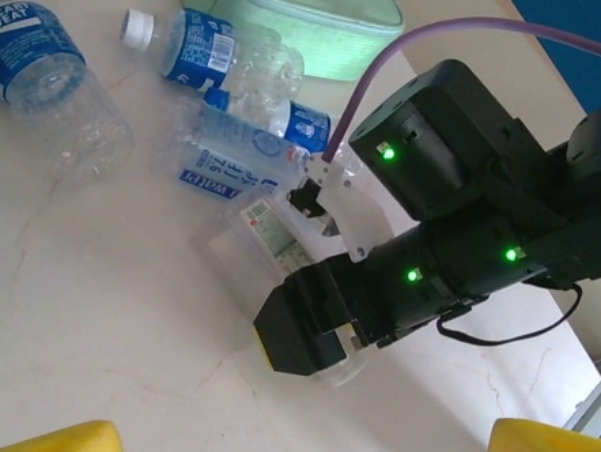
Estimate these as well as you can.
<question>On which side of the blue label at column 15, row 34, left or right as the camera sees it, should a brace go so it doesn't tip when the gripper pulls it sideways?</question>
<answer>right</answer>
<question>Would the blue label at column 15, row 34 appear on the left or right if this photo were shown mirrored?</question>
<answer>right</answer>
